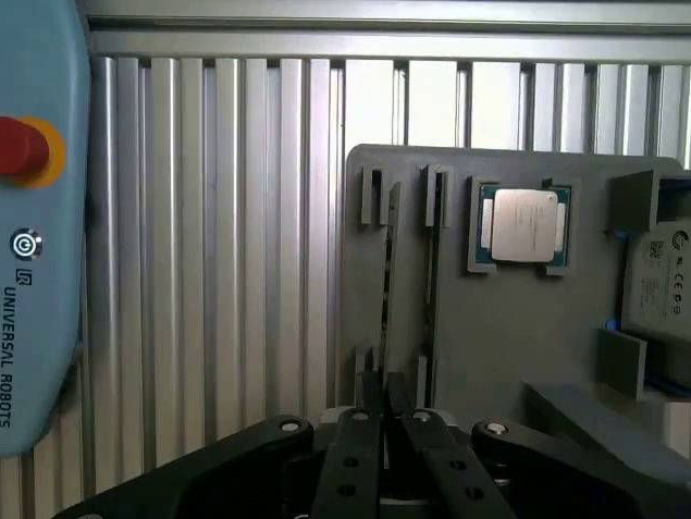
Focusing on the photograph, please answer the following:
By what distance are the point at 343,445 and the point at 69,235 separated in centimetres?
21.0

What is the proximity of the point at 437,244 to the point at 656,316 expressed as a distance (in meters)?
0.123

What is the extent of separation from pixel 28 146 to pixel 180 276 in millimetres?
105

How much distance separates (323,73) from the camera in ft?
0.879

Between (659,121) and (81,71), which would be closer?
(81,71)

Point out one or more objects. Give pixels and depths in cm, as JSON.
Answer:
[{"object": "grey slotted holder", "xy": [508, 337], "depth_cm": 26.4}]

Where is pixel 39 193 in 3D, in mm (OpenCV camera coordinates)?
(-164, -36, 227)

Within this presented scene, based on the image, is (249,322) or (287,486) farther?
(249,322)

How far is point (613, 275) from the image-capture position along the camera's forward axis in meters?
0.262

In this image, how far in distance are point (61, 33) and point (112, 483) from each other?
0.883ft

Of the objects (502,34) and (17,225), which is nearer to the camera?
(17,225)

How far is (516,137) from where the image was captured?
0.880 ft

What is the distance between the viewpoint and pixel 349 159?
0.262m

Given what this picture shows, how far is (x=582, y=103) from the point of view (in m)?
0.270

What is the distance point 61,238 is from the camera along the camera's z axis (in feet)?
0.751

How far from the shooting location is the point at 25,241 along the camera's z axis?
0.228m

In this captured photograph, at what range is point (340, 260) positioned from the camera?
0.271m

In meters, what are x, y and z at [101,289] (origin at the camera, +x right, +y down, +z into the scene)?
(-0.156, 0.020, 0.271)
